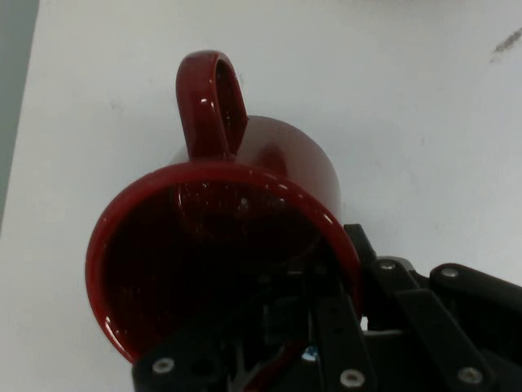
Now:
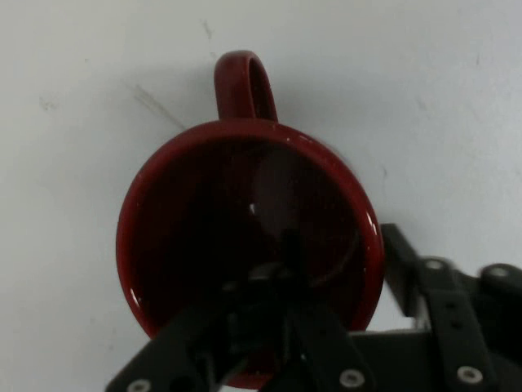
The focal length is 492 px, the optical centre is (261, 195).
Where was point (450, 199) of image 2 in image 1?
[385, 231]
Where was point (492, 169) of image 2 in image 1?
[418, 216]
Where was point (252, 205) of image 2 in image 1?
[244, 202]
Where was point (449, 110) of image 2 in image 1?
[396, 167]
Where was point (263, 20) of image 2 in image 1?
[283, 77]
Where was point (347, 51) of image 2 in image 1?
[335, 111]
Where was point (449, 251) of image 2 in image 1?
hidden
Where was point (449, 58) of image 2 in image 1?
[403, 132]
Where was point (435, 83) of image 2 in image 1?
[390, 147]
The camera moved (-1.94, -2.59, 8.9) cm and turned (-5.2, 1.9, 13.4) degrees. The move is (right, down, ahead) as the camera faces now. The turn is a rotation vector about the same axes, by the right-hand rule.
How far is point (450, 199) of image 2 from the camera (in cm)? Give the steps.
Match in image 1: (385, 231)
Lens distortion: small
With the camera's turn undone = (385, 231) rotated by (5.2, -1.9, -13.4) degrees = (368, 159)
Disparity in x = 368 - 450 = -82 px
Pixels from centre = 368 - 261 = 107 px
Depth = (focal length * move right - pixels from centre * move ahead) / disparity = (492 * (-1.94) - 107 * 8.9) / (-82) = (-954.48 - 952.3) / (-82) = -1906.78 / (-82) = 23.3 cm
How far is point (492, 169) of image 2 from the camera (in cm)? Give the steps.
Match in image 1: (418, 216)
Lens distortion: small
With the camera's turn undone = (418, 216) rotated by (5.2, -1.9, -13.4) degrees = (396, 137)
Disparity in x = 396 - 492 = -96 px
Pixels from centre = 396 - 261 = 135 px
Depth = (focal length * move right - pixels from centre * move ahead) / disparity = (492 * (-1.94) - 135 * 8.9) / (-96) = (-954.48 - 1201.5) / (-96) = -2155.98 / (-96) = 22.5 cm
